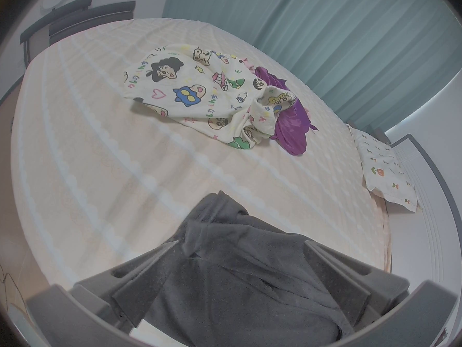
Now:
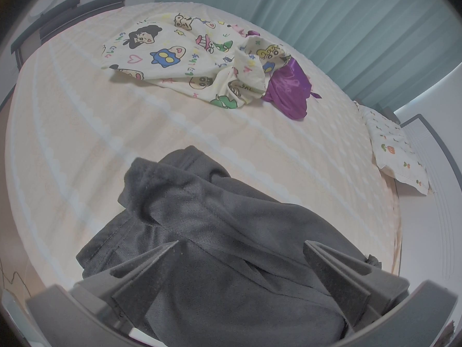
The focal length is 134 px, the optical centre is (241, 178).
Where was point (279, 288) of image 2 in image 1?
[285, 299]
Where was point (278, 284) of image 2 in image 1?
[284, 296]
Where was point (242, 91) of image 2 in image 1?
[254, 133]
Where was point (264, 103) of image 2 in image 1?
[270, 141]
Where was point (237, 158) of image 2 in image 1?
[251, 196]
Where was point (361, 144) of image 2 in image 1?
[352, 169]
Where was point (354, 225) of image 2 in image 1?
[344, 245]
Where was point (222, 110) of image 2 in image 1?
[237, 151]
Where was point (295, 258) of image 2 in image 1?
[296, 275]
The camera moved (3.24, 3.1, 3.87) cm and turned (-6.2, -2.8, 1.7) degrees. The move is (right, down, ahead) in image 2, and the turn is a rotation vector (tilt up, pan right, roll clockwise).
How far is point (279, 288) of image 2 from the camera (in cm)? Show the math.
In image 1: (285, 299)
Lens distortion: too large to triangulate
Depth by eye ~ 12.1 cm
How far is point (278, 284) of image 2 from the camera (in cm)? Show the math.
In image 1: (284, 296)
Lens distortion: too large to triangulate
Depth by eye ~ 12.2 cm
